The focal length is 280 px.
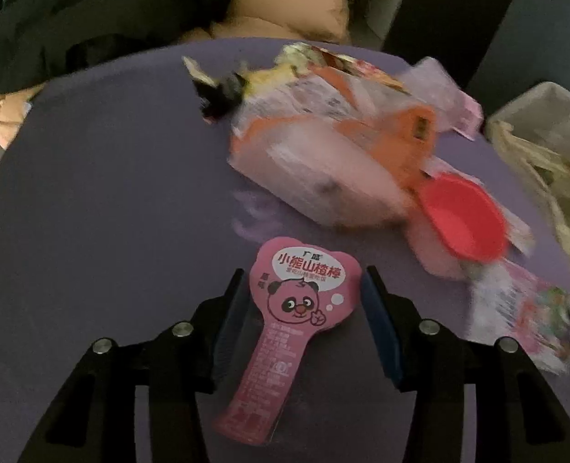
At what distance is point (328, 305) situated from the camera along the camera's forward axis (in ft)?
0.374

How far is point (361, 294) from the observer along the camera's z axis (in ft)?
0.383

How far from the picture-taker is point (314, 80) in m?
0.211

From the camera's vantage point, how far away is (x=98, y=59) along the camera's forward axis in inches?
9.40

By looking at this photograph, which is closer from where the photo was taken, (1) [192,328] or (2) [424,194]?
(1) [192,328]

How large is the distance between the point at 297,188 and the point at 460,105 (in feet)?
0.720

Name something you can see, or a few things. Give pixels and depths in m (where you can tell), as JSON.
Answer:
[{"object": "pink bear-print candy wrapper", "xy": [289, 314], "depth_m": 0.112}, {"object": "purple table", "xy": [101, 200], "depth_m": 0.155}, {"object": "red-lidded pink cup", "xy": [462, 216], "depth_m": 0.171}, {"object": "orange-and-clear bag", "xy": [334, 150]}, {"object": "pale liner bag", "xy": [567, 154]}]

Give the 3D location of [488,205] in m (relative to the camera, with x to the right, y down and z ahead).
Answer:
(0.137, -0.015, 0.153)

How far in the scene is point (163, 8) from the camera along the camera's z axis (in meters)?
0.262

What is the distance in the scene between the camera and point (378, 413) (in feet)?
0.353

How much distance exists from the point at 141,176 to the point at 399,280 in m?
0.175

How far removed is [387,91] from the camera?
0.188m

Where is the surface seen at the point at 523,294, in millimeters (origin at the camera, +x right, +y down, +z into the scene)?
(171, 51, 146)

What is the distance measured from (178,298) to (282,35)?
1.496ft

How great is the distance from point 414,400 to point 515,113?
1.787 feet

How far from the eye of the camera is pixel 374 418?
10.6 centimetres

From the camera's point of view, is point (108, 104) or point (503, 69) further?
point (503, 69)
